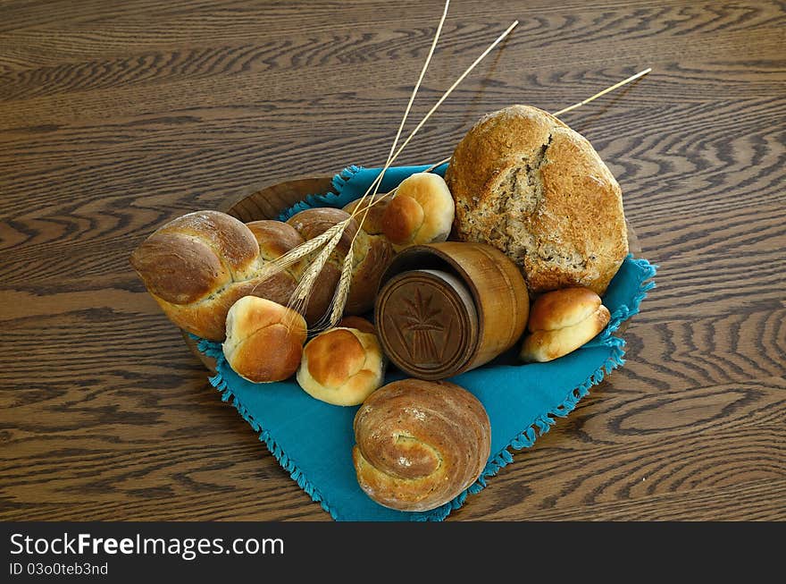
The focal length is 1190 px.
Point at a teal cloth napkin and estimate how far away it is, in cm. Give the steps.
Position in the image: (495, 386)
Edges: (259, 433), (623, 343)
Apparent span = sqrt((623 - 259)^2 + (433 - 343)^2) = 375 px
Real span ≈ 35.4 cm
Depth = focal length * real span / apparent span = 1190 * 35.4 / 375 = 112.3 cm
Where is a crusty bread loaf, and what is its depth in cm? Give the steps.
Position in the image: (539, 198)
Edges: (472, 127), (612, 275)
Apparent span = sqrt((612 - 472)^2 + (275 - 127)^2) = 204 px
Real span ≈ 19.4 cm
Depth = focal length * real span / apparent span = 1190 * 19.4 / 204 = 113.2 cm
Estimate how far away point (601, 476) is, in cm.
111.7
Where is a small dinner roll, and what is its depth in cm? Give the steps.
Position in the image: (563, 323)
Edges: (520, 354), (599, 298)
Apparent span = sqrt((599 - 520)^2 + (354 - 298)^2) = 97 px
Real span ≈ 9.2 cm
Depth = focal length * real span / apparent span = 1190 * 9.2 / 97 = 112.9 cm
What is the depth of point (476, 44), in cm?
143.0
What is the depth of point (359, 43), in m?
1.45
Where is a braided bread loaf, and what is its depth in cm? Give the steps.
Position in the image: (212, 268)
Edges: (142, 279), (301, 241)
Apparent span = sqrt((301 - 142)^2 + (279 - 241)^2) = 163 px
Real span ≈ 15.3 cm
Depth = focal length * real span / apparent span = 1190 * 15.3 / 163 = 111.7 cm
